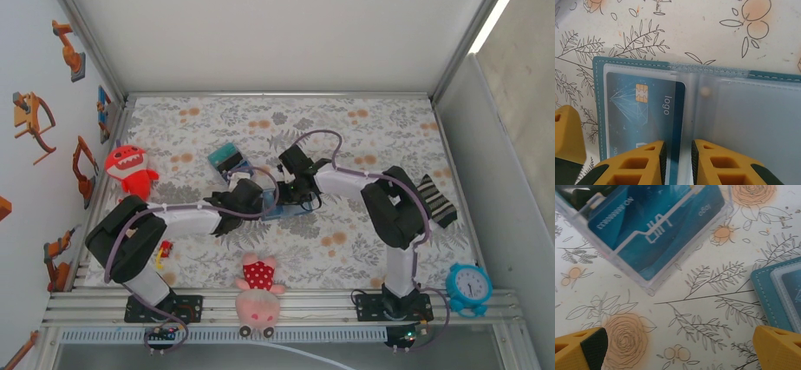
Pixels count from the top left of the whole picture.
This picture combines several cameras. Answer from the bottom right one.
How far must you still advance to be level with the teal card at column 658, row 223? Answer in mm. 39 mm forward.
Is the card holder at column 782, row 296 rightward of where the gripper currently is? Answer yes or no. yes
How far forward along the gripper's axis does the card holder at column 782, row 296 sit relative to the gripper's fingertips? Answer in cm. About 2.1 cm, forward only.
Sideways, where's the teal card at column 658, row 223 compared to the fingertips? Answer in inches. 0.6 in left, roughly.
